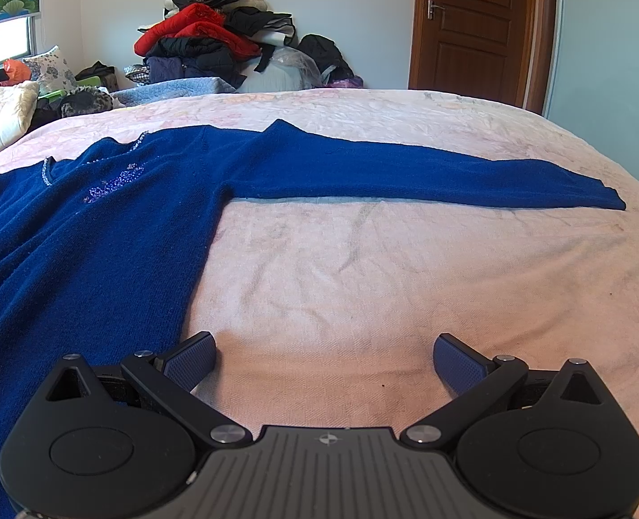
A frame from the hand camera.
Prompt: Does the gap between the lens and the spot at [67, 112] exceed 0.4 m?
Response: Yes.

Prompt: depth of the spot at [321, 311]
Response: I'd estimate 0.163 m.

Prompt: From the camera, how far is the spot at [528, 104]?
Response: Depth: 1.036 m.

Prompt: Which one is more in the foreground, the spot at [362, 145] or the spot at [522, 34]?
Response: Should be the spot at [362, 145].

